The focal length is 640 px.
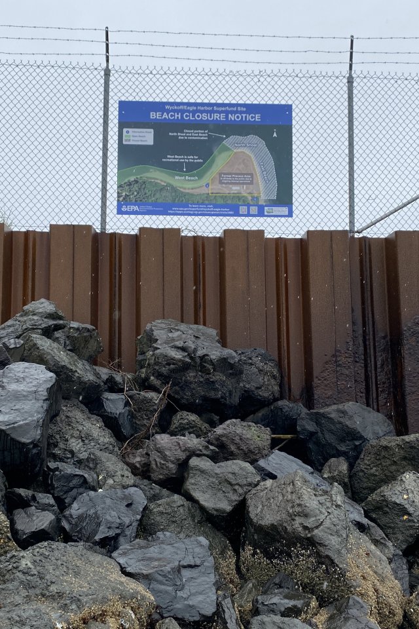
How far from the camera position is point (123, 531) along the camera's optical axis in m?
3.87

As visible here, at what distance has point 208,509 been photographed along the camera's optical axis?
4.24 metres

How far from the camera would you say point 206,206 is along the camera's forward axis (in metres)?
6.46

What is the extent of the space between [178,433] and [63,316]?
152 cm

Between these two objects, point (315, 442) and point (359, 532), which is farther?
point (315, 442)

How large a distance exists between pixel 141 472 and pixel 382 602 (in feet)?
6.41

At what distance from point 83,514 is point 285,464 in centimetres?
164

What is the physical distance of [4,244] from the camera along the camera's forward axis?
6477 mm

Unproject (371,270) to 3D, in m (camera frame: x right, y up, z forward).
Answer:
(1.70, 0.46, 6.77)

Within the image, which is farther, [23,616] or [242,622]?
[242,622]

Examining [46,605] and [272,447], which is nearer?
[46,605]

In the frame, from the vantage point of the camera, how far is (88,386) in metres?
5.08

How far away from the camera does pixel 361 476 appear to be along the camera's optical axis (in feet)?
16.6

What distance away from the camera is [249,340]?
6520 millimetres

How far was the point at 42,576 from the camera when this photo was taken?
307 cm

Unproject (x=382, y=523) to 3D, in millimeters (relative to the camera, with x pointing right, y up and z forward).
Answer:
(1203, -1454, 4473)

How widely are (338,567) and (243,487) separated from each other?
89cm

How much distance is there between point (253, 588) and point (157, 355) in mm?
2267

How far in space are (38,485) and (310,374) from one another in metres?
3.19

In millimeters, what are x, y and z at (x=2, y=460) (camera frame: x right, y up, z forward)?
(-1234, -874, 3846)

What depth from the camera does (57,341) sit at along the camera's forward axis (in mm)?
5520

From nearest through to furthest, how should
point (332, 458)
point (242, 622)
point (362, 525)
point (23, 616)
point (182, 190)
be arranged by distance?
point (23, 616) → point (242, 622) → point (362, 525) → point (332, 458) → point (182, 190)

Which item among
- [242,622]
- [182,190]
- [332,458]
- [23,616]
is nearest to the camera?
[23,616]
